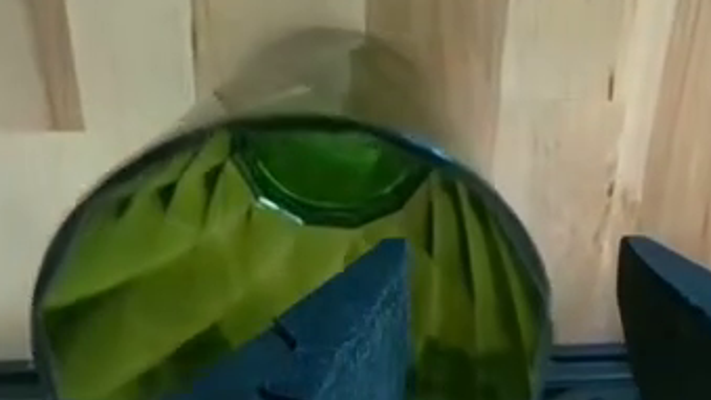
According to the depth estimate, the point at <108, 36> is 22 cm from the camera.
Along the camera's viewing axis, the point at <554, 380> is 25 cm out.
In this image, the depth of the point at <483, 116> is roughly 22 cm.
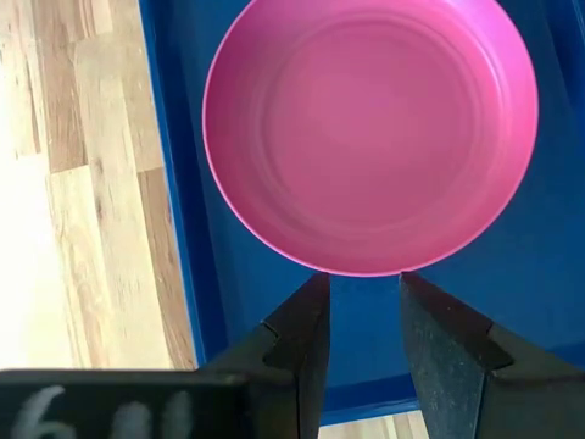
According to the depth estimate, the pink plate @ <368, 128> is 33 cm from the camera.
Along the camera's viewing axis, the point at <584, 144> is 30 cm out.
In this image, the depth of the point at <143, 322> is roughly 36 cm.
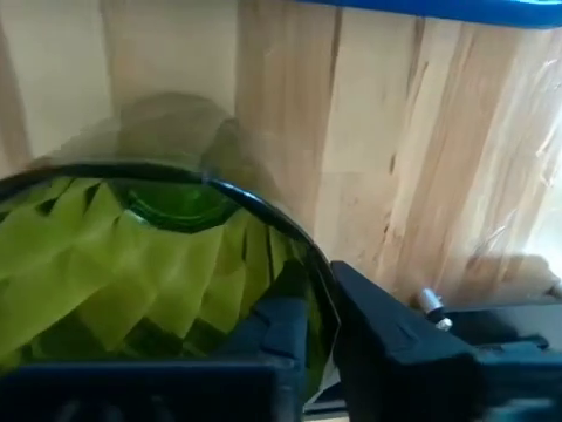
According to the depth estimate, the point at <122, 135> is 17 cm from the camera.
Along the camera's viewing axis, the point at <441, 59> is 17 cm out.
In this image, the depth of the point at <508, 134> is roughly 20 cm.
